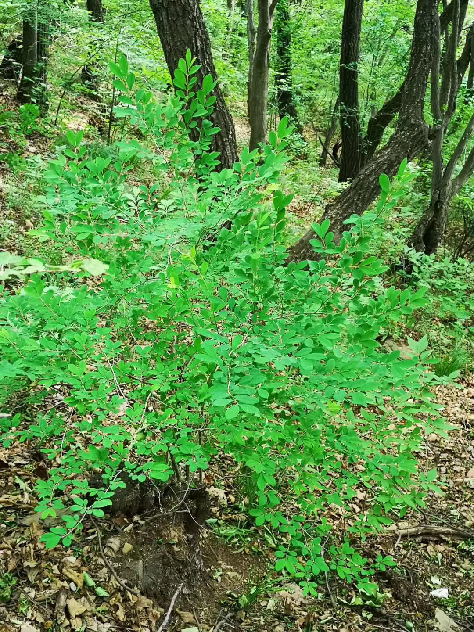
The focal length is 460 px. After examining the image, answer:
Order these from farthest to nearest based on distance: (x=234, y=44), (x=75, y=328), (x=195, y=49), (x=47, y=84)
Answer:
1. (x=234, y=44)
2. (x=47, y=84)
3. (x=195, y=49)
4. (x=75, y=328)

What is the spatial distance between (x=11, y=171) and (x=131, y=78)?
4.60m

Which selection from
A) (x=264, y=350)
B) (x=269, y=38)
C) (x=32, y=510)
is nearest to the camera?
(x=264, y=350)

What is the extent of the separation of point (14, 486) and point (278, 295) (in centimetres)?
193

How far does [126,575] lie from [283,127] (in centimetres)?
224

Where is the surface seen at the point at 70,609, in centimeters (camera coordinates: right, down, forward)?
(-76, 133, 207)

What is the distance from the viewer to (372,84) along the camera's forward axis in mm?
9164

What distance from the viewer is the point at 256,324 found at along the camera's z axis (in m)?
1.64

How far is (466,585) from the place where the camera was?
10.0ft

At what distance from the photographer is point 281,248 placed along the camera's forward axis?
175 centimetres

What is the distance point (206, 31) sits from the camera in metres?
4.18

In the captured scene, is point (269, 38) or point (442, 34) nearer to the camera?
point (269, 38)

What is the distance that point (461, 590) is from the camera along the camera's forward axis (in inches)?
118

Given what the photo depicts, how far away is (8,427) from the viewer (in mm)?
2037

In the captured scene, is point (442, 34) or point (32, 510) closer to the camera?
point (32, 510)

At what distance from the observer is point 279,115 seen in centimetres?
1097

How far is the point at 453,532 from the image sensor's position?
337 cm

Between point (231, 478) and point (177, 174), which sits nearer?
point (177, 174)

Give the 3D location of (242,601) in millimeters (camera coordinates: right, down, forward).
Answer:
(32, 1550, 2477)

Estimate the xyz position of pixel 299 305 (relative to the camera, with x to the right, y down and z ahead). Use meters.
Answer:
(0.23, -0.04, 1.68)

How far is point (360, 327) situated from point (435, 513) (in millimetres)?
2608

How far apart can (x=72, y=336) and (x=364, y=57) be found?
32.7ft

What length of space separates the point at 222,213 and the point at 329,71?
9.86 m
